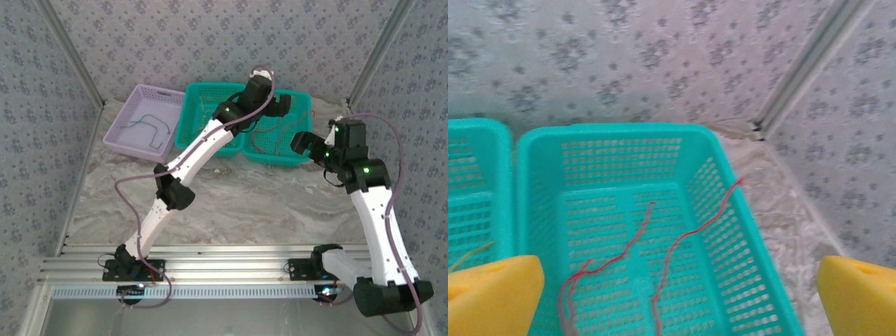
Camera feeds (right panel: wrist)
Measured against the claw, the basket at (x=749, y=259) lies right.
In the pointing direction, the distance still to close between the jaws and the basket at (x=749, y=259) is 0.178 metres.
